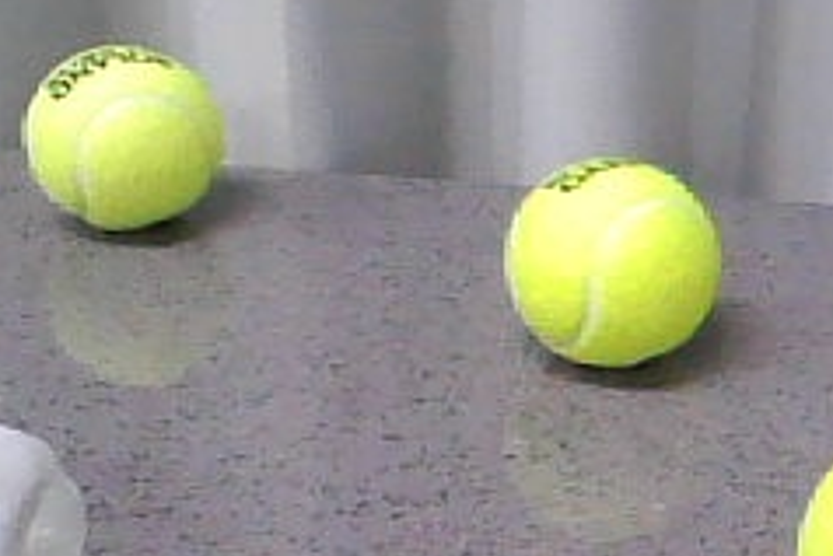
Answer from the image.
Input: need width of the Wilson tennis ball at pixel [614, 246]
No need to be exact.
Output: Around 7 centimetres across.
